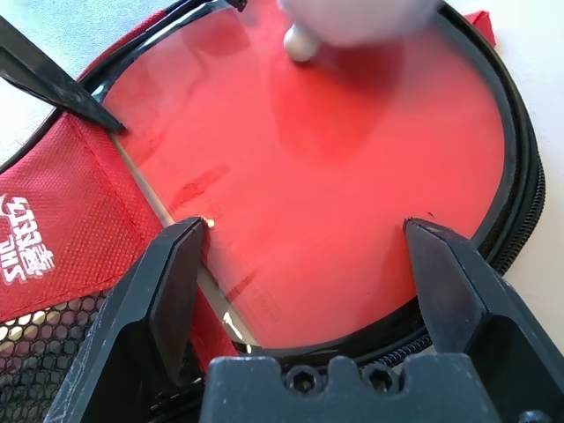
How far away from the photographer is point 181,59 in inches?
5.79

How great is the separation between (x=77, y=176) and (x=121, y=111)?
0.035 meters

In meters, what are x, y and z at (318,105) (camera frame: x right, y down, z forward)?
(0.016, -0.042, 0.135)

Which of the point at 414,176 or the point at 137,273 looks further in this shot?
the point at 414,176

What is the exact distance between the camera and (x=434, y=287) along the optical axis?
94mm

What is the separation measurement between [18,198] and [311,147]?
0.105 m

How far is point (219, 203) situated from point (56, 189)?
0.184 feet

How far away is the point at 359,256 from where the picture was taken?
11.5 centimetres

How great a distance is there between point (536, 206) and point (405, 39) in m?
0.081

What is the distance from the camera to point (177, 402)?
0.100m

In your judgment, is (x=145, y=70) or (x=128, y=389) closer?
(x=128, y=389)

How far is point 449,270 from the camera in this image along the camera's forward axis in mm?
87

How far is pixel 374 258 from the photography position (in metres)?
0.114

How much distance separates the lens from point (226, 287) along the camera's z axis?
0.114 meters

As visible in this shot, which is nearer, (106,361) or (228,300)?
(106,361)

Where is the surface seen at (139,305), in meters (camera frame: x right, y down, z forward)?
(-0.030, 0.020, 0.076)

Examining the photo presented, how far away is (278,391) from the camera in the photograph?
0.057 m

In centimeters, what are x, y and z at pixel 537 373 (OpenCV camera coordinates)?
(4.8, 3.0, 6.4)

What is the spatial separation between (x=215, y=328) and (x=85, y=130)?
0.087 meters

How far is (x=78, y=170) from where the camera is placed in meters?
0.122

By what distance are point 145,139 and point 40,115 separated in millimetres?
50
